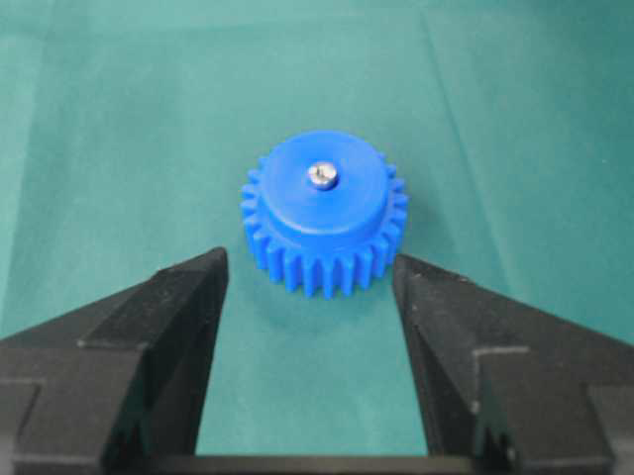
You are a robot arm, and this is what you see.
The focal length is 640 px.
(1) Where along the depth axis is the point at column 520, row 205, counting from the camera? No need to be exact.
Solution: 34 centimetres
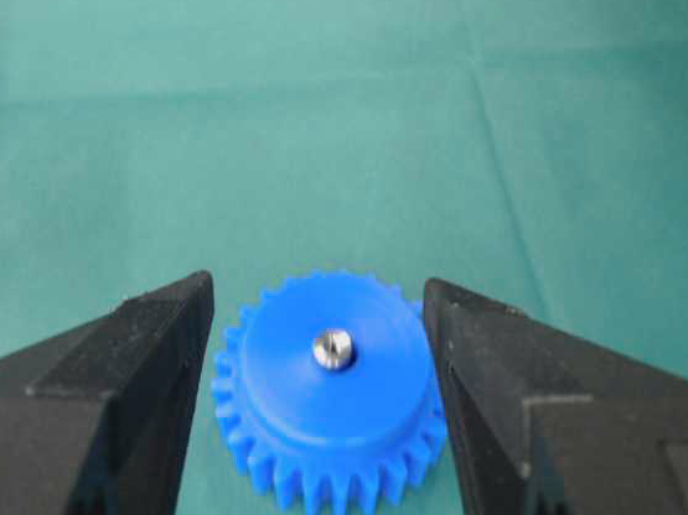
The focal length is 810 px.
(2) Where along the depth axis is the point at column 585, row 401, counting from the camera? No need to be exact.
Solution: 10 centimetres
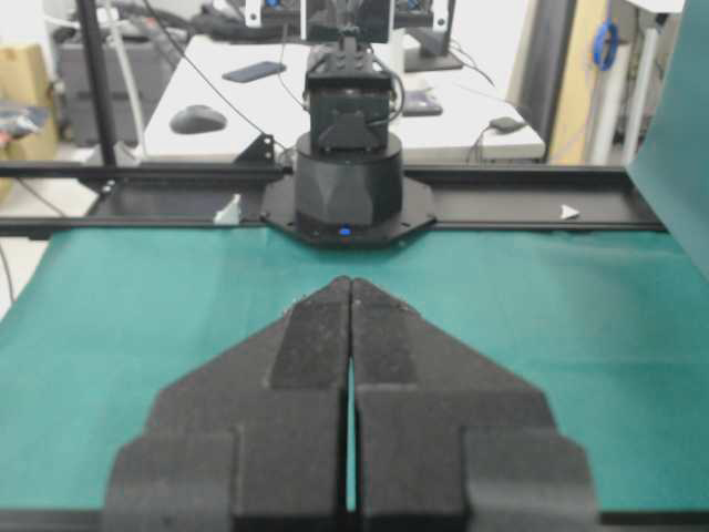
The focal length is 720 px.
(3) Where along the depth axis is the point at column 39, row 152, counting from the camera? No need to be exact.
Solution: 304 centimetres
